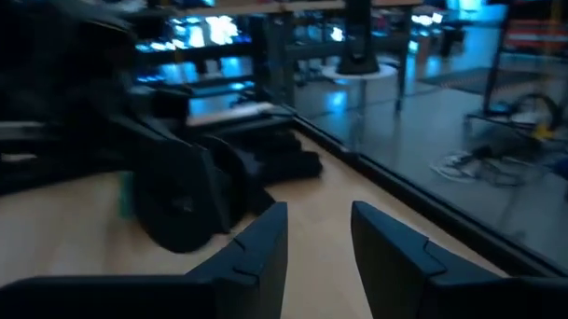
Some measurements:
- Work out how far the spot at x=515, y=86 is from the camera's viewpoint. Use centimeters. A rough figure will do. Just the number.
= 279
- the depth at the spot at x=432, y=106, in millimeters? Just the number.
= 2827
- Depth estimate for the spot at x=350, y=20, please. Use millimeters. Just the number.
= 1574
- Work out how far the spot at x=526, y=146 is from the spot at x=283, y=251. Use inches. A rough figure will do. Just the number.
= 100
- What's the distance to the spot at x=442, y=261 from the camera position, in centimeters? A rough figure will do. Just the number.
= 6
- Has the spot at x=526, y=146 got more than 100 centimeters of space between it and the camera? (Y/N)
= Y
